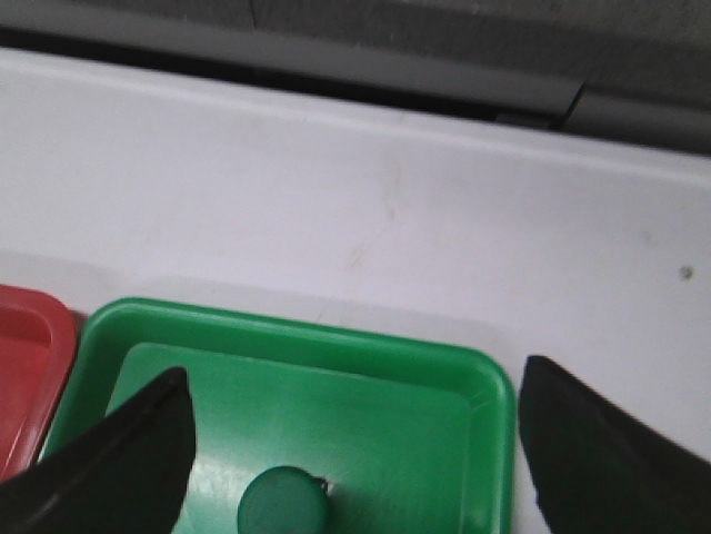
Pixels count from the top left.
farther from the fingertips — the green tray at pixel (403, 422) or the red tray at pixel (38, 328)?
Answer:
The red tray
From the camera's viewpoint, is the green cap at pixel (284, 501) to the left of the gripper? Return a boolean.
Answer:
True
To be placed on the red tray at pixel (38, 328), does the green cap at pixel (284, 501) have to go down or up in the frame?
Answer:
Up
